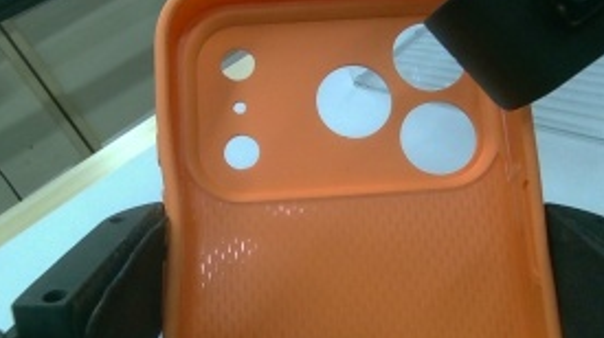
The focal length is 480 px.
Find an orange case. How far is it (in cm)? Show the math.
Pixel: (361, 336)
Edge pixels: (169, 221), (540, 212)
Apparent size = √((540 − 169)² + (221 − 212)²) = 371 px
True size ≈ 6.8 cm
Distance from the camera = focal length × true size ÷ apparent size = 480 × 6.8 ÷ 371 = 8.8 cm
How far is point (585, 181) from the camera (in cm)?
22.6
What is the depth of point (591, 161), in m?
0.234
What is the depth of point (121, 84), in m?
1.459
